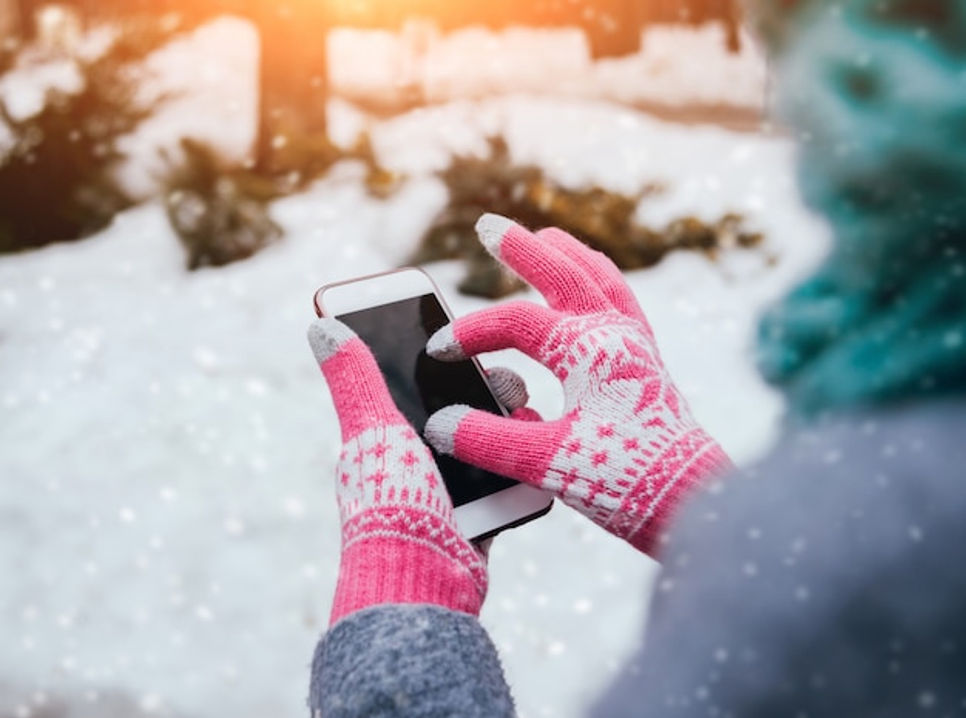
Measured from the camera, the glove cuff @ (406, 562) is 48.9 centimetres away.
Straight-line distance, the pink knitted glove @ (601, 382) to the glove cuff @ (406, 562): 12.8 centimetres.
